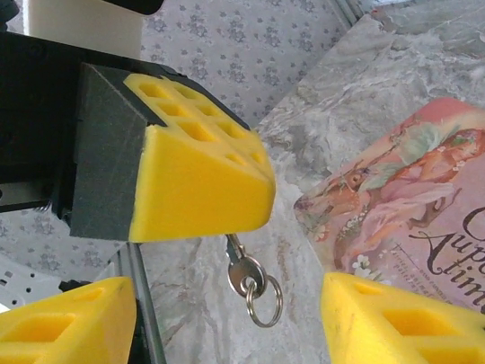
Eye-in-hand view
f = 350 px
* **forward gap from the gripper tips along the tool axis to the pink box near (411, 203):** 15.7cm
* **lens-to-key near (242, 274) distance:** 10.7cm
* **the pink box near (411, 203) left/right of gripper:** right
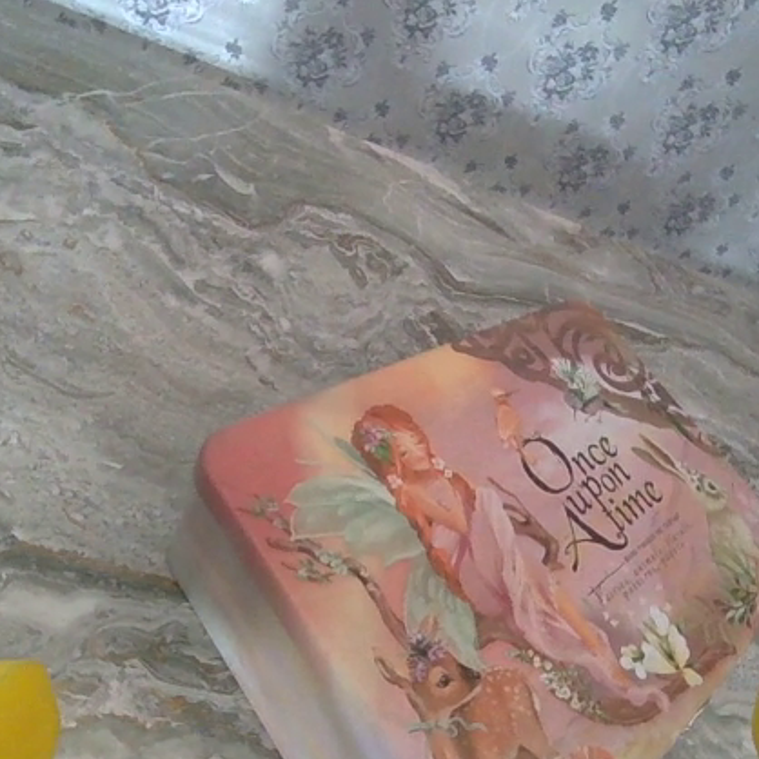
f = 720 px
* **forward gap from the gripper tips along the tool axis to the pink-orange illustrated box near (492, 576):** 14.4cm
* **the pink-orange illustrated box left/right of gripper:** right
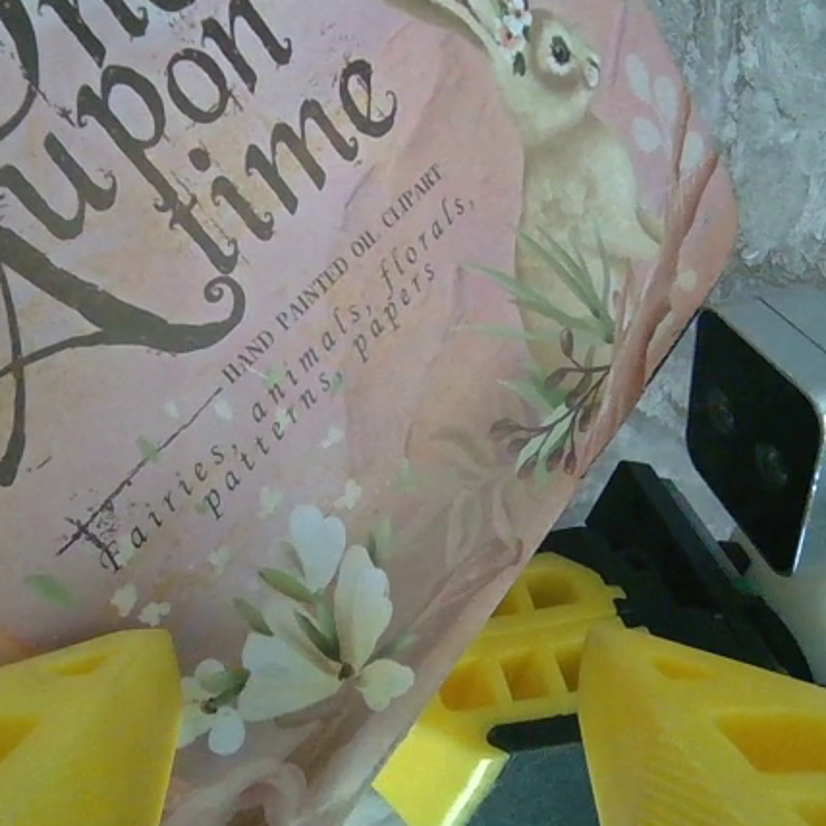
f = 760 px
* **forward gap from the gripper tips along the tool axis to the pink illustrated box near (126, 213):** 2.0cm
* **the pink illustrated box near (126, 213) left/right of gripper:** left
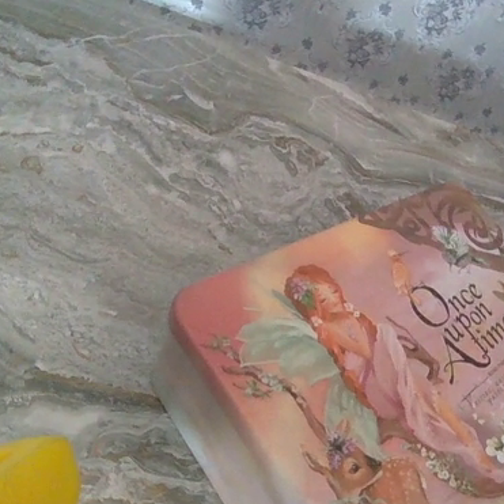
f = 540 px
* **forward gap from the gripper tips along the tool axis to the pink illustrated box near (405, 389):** 14.8cm
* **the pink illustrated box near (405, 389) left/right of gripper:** right
